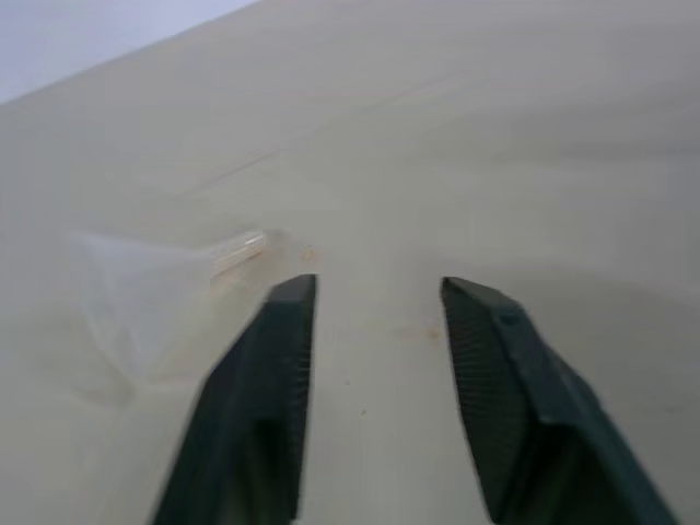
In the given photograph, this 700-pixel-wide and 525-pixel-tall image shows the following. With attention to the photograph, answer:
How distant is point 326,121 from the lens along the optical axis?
0.964 feet

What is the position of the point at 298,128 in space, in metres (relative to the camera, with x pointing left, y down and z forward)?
(0.036, -0.094, 0.297)

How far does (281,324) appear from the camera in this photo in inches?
2.92

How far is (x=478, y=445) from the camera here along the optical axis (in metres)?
0.077

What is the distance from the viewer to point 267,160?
10.93 inches

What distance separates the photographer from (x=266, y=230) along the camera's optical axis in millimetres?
226

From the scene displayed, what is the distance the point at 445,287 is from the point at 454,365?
0.019 meters

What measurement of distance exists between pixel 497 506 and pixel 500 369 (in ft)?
0.077

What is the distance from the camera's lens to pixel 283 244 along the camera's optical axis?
8.46 inches

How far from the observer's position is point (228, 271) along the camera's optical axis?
208 millimetres

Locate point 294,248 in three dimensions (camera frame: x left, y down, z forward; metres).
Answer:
(0.027, -0.008, 0.211)

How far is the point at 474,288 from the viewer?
0.302 ft

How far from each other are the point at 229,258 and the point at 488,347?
0.164 m

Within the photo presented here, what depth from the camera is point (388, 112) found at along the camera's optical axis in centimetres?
28.4

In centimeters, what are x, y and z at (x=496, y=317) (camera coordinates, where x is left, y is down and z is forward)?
(-2.5, 0.9, 7.3)
